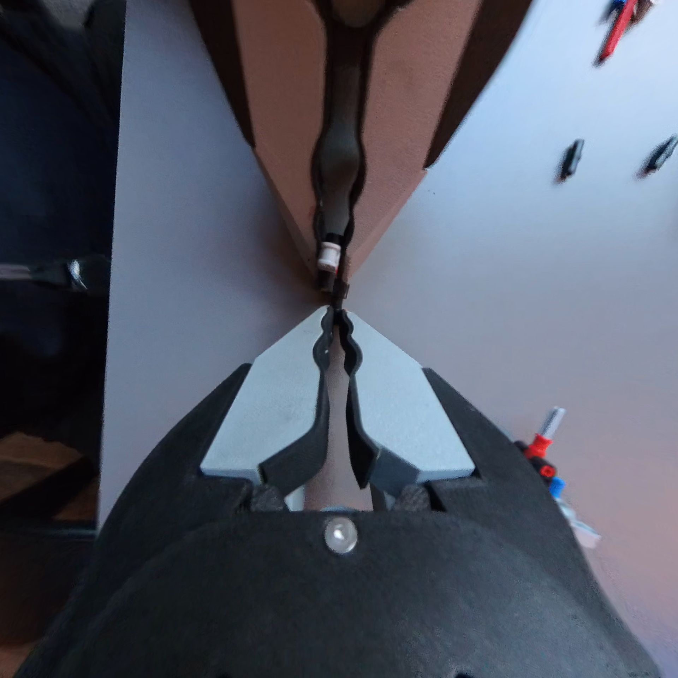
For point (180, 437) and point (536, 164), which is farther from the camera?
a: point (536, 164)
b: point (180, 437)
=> a
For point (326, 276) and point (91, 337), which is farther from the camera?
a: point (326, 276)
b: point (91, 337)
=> b
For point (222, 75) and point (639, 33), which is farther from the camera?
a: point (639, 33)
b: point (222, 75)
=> a
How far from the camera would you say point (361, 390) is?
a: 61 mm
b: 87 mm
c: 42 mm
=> b
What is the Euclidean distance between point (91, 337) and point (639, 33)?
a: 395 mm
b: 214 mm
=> a
